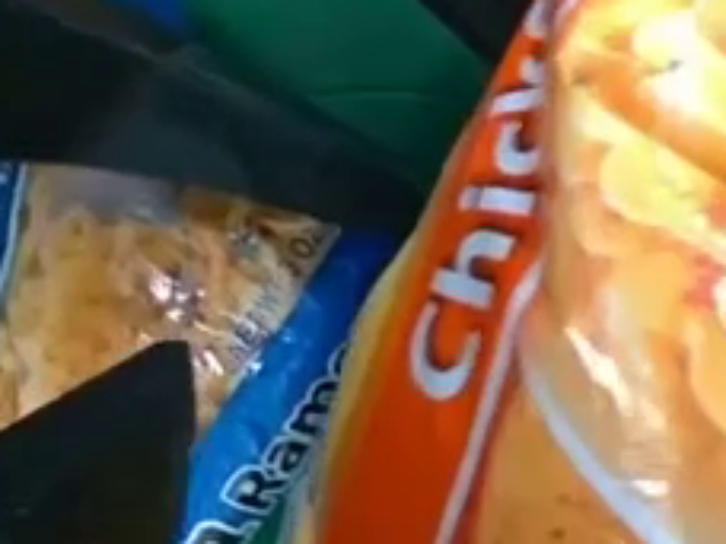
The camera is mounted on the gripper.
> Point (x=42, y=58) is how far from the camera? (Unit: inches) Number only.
4.4
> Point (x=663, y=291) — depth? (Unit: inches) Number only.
2.8
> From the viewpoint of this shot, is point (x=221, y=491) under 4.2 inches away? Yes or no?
no
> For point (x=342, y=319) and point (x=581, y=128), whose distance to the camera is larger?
point (x=342, y=319)
